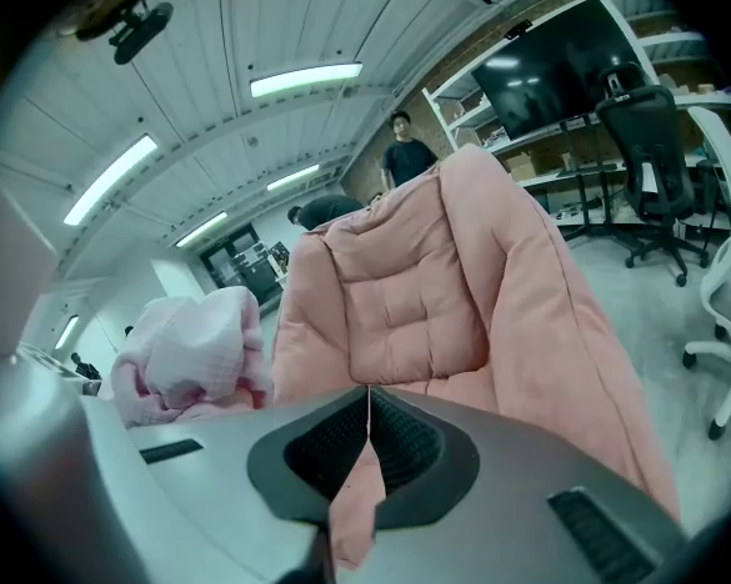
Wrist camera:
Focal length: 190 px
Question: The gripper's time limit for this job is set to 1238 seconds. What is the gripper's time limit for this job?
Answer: The time limit is 1238 seconds.

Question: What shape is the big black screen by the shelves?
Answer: Rectangular

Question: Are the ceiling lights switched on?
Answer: Yes, the ceiling lights are glowing.

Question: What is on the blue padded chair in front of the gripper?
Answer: The padded chair is pink, and its seat looks empty.

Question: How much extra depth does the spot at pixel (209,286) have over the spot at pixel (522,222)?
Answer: Just about 3.820 metres.

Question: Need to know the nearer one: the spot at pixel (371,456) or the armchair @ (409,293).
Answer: The spot at pixel (371,456) is nearer.

